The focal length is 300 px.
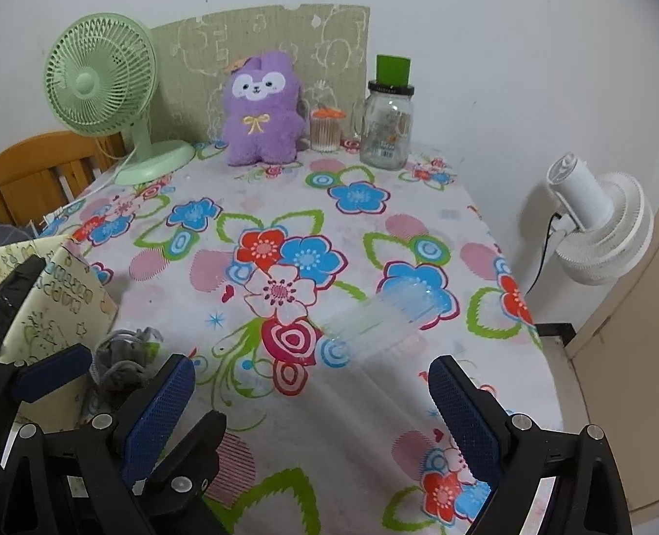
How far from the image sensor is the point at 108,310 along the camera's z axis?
8.61 inches

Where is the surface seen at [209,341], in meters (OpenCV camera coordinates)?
(-0.097, 0.060, 0.226)

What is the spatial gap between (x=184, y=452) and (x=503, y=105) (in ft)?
2.323

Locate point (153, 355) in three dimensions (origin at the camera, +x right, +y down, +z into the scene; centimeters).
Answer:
(-14.5, 7.3, 21.0)

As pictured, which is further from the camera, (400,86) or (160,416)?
(400,86)

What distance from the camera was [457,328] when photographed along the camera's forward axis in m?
0.245

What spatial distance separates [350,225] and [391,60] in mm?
262

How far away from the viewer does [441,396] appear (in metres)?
0.100

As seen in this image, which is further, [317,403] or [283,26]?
[283,26]

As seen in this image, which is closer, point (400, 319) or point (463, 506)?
point (463, 506)

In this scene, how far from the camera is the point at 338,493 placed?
147 millimetres

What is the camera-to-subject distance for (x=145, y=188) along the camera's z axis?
42.6 cm

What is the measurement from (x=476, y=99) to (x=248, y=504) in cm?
69.4

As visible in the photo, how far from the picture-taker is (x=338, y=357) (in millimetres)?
222

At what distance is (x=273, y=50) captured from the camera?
17.62 inches

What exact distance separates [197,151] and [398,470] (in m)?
0.606

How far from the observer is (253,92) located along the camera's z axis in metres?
0.419
